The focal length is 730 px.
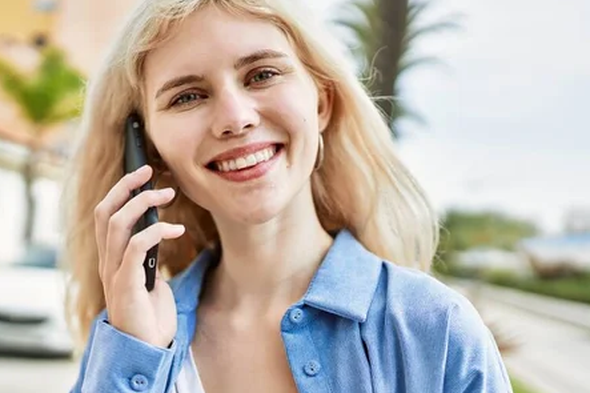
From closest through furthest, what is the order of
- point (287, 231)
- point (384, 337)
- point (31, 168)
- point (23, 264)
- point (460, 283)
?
point (384, 337), point (287, 231), point (23, 264), point (31, 168), point (460, 283)

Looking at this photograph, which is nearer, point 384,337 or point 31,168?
point 384,337

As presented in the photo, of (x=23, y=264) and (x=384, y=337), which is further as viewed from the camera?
(x=23, y=264)

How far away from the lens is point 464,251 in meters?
49.3

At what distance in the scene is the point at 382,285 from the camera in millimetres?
1503

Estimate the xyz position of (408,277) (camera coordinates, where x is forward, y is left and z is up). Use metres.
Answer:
(1.47, -0.23, -0.16)

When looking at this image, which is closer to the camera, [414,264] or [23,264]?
[414,264]

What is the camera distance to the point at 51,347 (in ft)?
25.9

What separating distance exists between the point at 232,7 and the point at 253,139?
0.28 m

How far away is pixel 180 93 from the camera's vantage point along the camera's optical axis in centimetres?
152

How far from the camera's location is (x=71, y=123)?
73.3 ft

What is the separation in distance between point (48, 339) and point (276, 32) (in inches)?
281

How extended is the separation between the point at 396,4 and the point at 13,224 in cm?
2090

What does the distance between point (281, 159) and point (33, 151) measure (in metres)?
22.1

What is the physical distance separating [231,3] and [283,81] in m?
0.20

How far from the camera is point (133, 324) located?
1495 millimetres

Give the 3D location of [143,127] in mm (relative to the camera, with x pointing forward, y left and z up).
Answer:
(1788, 375, 171)

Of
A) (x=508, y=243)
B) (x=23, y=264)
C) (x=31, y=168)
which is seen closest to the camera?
(x=23, y=264)

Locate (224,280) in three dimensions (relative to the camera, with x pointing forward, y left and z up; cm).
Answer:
(179, 17, -21)

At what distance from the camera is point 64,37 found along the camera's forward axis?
33251 millimetres

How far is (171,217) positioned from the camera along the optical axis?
202cm

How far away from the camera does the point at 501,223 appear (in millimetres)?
62459

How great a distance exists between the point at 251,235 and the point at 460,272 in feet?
145
